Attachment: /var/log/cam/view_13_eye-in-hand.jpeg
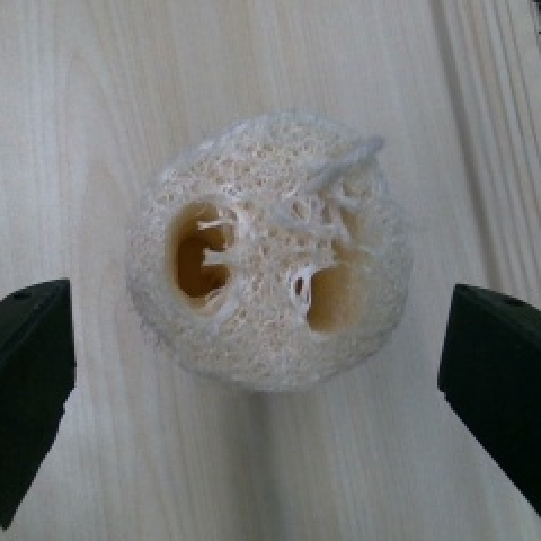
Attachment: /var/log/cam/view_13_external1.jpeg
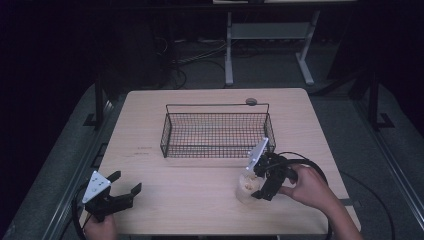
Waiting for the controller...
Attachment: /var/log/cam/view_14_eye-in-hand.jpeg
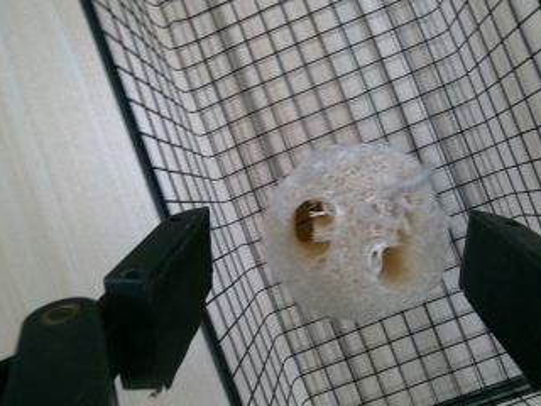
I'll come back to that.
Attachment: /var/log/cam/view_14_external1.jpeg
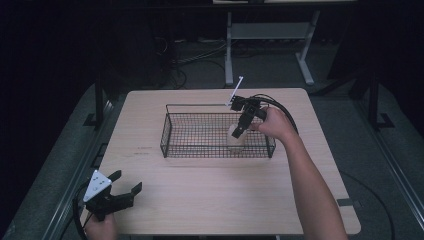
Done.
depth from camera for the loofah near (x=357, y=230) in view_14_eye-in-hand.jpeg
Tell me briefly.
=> The loofah near (x=357, y=230) in view_14_eye-in-hand.jpeg sits about 119 millimeters away.
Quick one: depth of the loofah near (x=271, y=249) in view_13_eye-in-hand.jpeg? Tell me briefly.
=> Close to 107 millimeters.
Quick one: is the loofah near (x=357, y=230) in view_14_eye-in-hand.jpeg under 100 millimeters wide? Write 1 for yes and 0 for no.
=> 1
